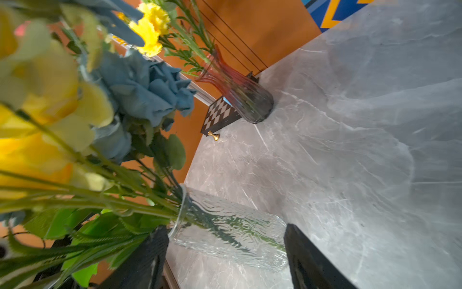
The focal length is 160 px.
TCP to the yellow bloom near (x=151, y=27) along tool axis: 9 inches
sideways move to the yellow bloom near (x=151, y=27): left: 4 inches
